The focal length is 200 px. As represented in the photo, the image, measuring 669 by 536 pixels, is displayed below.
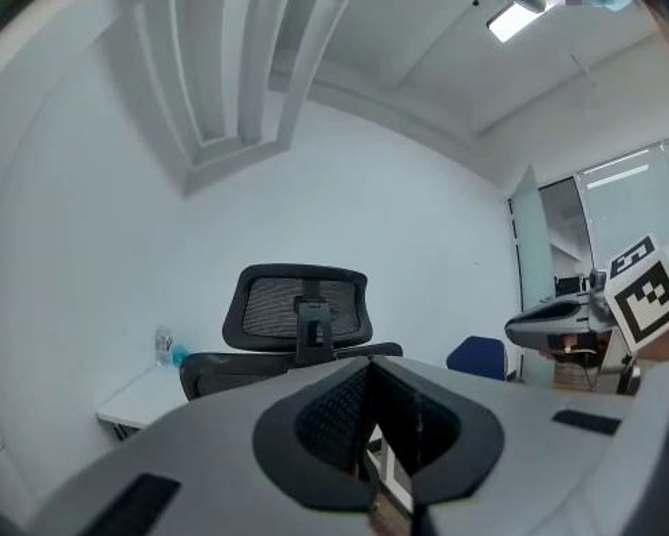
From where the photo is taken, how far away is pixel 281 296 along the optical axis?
0.406m

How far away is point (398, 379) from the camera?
0.274 ft

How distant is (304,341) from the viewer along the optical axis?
0.352 m

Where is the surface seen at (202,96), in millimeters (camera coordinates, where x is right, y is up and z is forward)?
(-671, 798, 724)

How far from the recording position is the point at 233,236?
98.6 cm

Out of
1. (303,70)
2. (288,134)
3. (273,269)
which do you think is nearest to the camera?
(273,269)

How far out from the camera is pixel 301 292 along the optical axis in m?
0.406

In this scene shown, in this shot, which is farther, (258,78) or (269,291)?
(258,78)

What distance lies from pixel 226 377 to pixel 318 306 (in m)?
0.217

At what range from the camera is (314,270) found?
397mm

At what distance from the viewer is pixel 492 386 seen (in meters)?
0.060

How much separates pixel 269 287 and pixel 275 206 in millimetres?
784

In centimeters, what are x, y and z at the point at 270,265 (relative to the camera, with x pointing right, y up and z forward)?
(-11.8, 0.4, 37.8)

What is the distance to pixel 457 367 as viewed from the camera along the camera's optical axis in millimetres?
1150

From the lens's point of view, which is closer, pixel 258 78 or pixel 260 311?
pixel 260 311

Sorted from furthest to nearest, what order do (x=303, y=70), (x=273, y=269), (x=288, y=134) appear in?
(x=288, y=134) > (x=303, y=70) > (x=273, y=269)

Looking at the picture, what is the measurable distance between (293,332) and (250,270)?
0.146m

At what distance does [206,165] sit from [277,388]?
49.50 inches

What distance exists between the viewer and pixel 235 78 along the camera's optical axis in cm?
67.0

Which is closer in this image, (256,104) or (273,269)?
(273,269)

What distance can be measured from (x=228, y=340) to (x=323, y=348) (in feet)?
0.630

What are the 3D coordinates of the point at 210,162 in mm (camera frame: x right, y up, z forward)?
(-690, 550, 968)

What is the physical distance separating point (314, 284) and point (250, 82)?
0.943 metres
